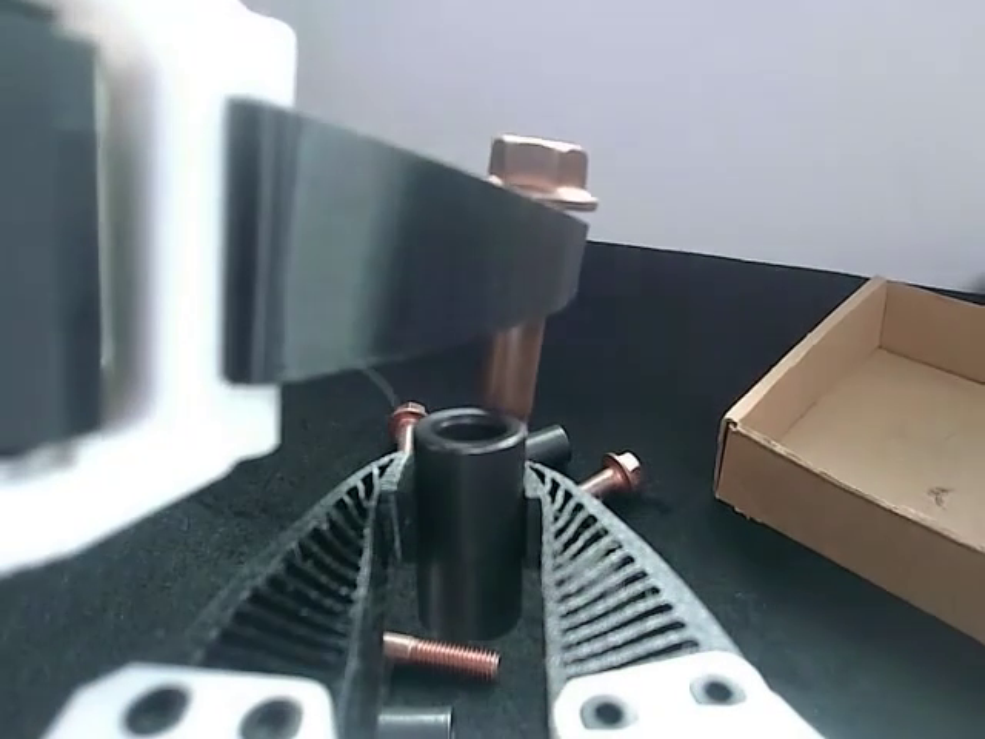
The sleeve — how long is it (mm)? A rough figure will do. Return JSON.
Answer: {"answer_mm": 41}
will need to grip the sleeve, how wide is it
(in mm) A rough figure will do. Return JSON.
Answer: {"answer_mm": 19}
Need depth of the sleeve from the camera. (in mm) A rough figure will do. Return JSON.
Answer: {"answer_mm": 117}
